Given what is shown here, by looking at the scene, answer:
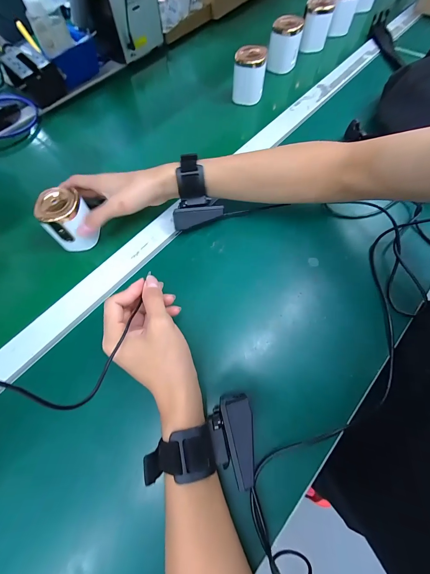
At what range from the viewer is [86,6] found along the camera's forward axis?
0.474m

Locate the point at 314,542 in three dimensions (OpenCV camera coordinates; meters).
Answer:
(0.109, 0.285, 0.301)

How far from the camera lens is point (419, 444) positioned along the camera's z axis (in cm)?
27.0

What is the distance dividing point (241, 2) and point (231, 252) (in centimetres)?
74.6

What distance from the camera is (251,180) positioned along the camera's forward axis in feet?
1.006

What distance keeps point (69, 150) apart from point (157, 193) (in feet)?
1.405

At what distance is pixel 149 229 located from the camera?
35.7 centimetres

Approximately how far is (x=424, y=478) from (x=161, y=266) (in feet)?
1.164

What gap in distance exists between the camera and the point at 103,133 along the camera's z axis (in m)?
0.549

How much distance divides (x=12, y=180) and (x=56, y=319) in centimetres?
47.3

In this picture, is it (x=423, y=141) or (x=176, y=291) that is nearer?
(x=423, y=141)

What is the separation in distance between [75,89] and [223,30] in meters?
0.417

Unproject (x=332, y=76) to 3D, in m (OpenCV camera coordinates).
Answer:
(0.226, -0.416, 0.490)

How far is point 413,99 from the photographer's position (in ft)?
1.279

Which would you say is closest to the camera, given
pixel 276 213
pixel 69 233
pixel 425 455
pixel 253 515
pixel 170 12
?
pixel 253 515

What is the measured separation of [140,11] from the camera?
0.491m

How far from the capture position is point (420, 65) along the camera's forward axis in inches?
15.36

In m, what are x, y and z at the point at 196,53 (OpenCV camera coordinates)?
(-0.050, -0.591, 0.597)

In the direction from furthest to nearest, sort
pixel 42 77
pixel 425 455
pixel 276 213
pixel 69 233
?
pixel 42 77 → pixel 276 213 → pixel 69 233 → pixel 425 455

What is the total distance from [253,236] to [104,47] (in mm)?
614

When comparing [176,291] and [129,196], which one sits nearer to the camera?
[129,196]

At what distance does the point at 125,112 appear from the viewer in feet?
1.756

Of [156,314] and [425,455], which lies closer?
[156,314]
